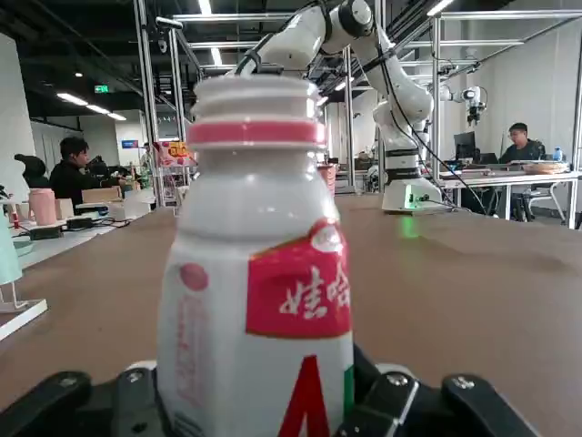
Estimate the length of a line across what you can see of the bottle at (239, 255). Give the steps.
Actual span ≈ 4.7 cm
Edge pixels: (170, 255), (346, 255)
Span in the image = 346 - 170 = 176 px
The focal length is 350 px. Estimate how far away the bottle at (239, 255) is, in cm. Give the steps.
Depth = focal length × actual span / span in the image = 350 × 4.7 / 176 = 9.3 cm
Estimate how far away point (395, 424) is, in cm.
8.4
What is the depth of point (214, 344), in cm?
8.7
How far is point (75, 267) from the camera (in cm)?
71.9
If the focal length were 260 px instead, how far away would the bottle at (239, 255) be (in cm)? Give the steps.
Depth = focal length × actual span / span in the image = 260 × 4.7 / 176 = 6.9 cm
